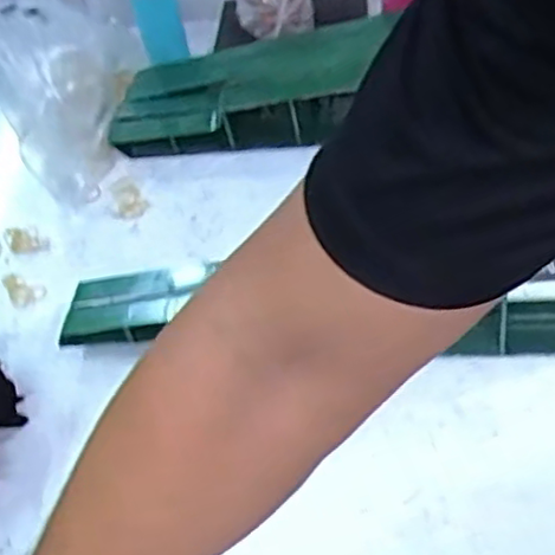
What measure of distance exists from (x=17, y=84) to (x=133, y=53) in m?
0.331

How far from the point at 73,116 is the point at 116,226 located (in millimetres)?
132

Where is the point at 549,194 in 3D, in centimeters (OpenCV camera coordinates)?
(7.9, -2.4, 22.4)

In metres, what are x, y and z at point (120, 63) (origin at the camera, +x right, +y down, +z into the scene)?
(-0.234, -0.318, 1.143)

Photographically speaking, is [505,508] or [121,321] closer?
[505,508]

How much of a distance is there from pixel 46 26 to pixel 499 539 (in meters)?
0.704

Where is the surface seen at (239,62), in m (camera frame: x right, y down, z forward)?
(-0.043, -0.243, 0.871)

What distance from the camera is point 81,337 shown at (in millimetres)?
712

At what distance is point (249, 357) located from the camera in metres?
0.293

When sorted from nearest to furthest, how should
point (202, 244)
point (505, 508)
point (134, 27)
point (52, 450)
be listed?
point (505, 508), point (52, 450), point (202, 244), point (134, 27)

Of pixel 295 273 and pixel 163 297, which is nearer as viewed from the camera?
pixel 295 273

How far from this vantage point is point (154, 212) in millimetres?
856

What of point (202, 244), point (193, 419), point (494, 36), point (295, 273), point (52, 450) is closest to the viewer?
point (494, 36)

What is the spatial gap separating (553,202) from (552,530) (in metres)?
0.435

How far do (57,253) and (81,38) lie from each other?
26.7 cm

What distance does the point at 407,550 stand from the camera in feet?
1.920

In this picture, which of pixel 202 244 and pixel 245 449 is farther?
pixel 202 244

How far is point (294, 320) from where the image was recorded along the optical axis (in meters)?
0.279

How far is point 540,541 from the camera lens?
0.580 meters

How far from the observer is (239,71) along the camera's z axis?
86.0 cm

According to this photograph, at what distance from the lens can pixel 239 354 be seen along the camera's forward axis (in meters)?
0.293

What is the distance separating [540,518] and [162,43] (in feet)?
2.786

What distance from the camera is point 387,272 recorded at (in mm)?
256
